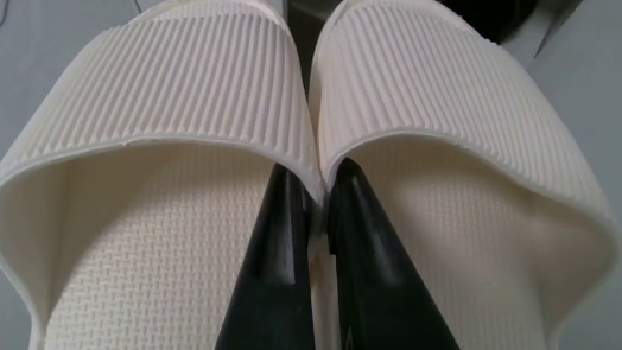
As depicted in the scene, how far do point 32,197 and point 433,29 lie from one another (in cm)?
15.7

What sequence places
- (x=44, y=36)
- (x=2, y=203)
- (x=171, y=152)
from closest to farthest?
(x=2, y=203)
(x=171, y=152)
(x=44, y=36)

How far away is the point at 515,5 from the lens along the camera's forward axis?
505 millimetres

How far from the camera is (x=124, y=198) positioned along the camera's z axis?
13.5 cm

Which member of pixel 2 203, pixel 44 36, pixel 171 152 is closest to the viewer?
pixel 2 203

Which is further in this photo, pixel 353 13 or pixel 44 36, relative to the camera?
pixel 44 36

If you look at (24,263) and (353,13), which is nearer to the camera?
(24,263)

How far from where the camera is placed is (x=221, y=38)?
0.472 ft

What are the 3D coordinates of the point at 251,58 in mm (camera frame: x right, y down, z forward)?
(-21, -41, 136)

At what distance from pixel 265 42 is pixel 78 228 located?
9.5cm

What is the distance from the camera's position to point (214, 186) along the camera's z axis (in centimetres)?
14.0

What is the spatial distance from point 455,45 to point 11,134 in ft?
3.62

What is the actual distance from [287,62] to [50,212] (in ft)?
0.32

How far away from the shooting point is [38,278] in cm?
11.8

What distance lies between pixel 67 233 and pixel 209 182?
52mm

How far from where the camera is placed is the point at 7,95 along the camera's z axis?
95.8 cm

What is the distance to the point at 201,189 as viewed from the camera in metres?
0.14

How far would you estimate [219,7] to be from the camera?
17.3cm

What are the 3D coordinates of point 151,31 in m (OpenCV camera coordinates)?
(-0.061, -0.055, 0.146)

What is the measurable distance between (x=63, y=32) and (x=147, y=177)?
1153 millimetres

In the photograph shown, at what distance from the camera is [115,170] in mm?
137

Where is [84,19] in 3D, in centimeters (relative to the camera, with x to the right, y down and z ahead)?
(-62.5, -43.0, 104.8)

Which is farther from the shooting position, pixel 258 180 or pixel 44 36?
pixel 44 36
